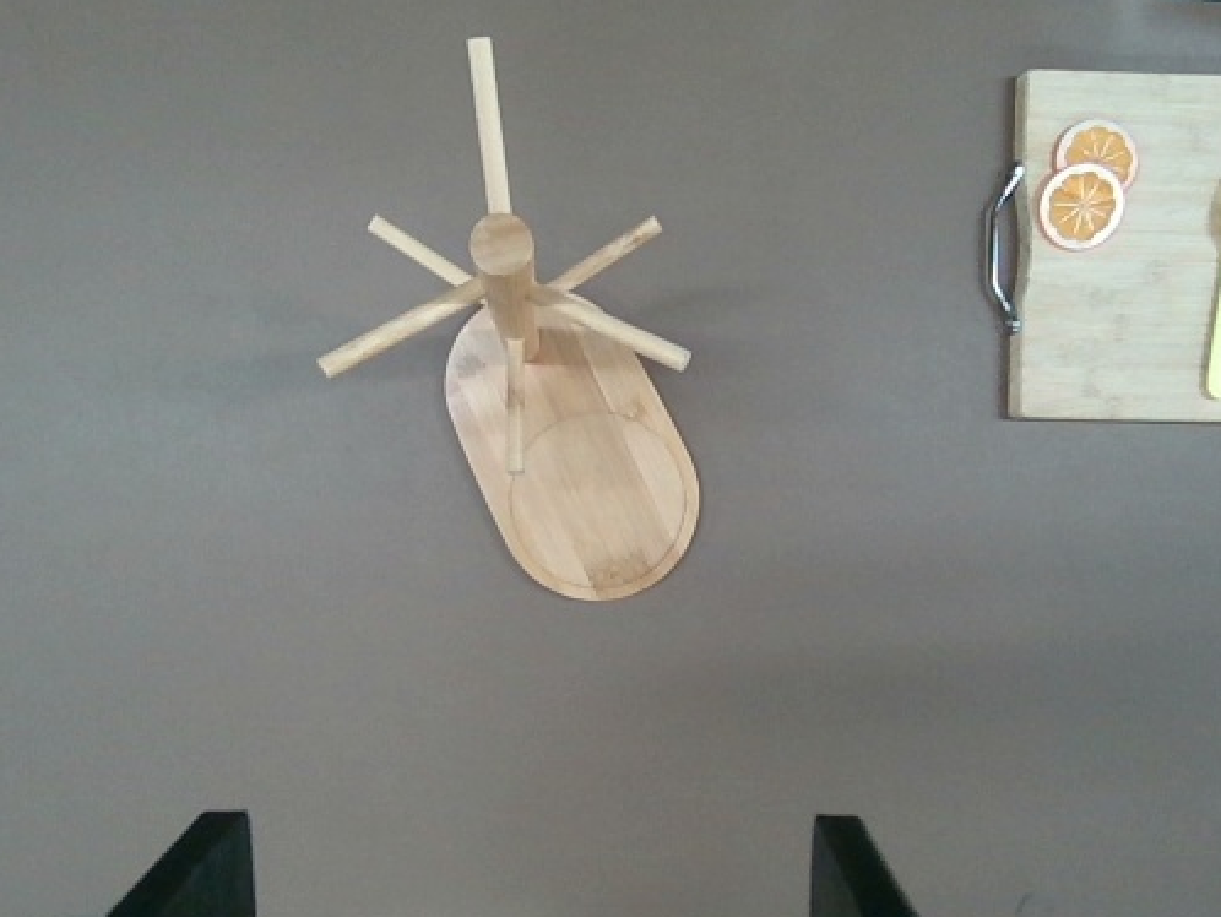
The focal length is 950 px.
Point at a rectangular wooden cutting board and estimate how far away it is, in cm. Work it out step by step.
Pixel: (1114, 339)
Endpoints: (1187, 421), (1195, 78)
Size in pixels = √((1195 − 1187)² + (421 − 78)²) = 343 px
Physical size ≈ 23.7 cm
Distance from the camera = focal length × physical size ÷ size in pixels = 950 × 23.7 ÷ 343 = 65.6 cm
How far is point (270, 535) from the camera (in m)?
0.65
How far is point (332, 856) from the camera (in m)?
0.66
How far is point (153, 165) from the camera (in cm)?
63.1
